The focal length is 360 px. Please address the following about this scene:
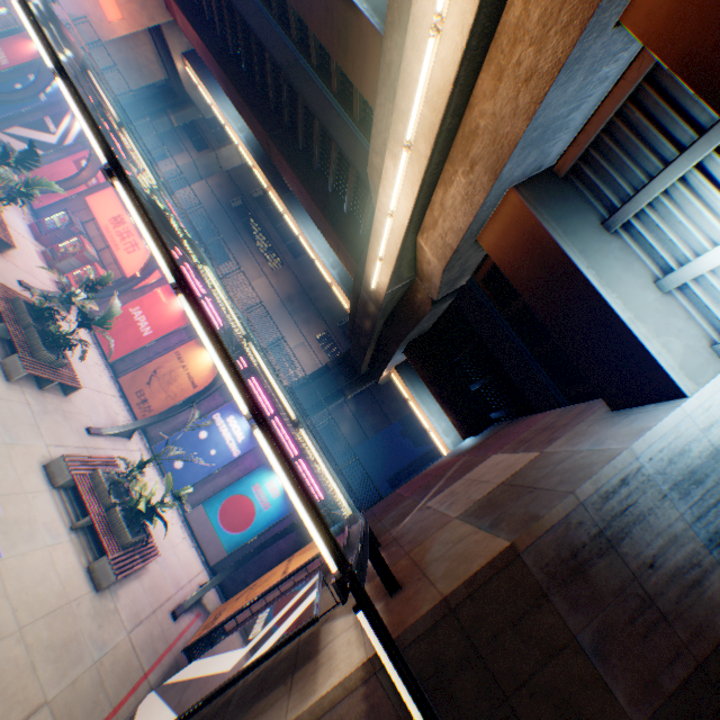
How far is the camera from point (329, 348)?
41938mm

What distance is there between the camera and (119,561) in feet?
36.5

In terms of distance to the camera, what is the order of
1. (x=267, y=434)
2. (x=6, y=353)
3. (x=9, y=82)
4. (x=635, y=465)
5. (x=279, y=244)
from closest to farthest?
(x=267, y=434), (x=635, y=465), (x=6, y=353), (x=9, y=82), (x=279, y=244)

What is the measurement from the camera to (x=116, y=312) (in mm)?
13195

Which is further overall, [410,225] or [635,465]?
[410,225]

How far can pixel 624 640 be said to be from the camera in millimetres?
6023

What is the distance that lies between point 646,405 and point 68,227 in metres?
25.9

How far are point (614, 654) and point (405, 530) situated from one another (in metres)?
5.50

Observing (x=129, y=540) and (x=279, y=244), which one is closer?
(x=129, y=540)

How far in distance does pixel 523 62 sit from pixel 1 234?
18.9 metres

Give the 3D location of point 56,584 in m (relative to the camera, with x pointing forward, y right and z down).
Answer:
(8.73, -7.36, 5.45)

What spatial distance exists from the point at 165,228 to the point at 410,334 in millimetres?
12082

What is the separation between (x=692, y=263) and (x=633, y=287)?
103 centimetres

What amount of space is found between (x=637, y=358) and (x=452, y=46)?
23.6 feet

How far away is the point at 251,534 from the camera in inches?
654

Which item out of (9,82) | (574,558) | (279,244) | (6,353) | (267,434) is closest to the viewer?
(267,434)

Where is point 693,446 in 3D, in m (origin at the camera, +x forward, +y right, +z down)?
(7.05, 6.53, 1.69)

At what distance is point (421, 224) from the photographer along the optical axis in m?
11.0

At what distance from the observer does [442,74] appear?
6.66 meters

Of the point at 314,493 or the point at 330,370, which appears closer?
the point at 314,493

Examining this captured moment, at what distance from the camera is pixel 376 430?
128 feet

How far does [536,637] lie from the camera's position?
5.94 meters

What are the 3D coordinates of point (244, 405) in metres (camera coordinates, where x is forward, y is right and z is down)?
(5.00, -1.60, 0.63)
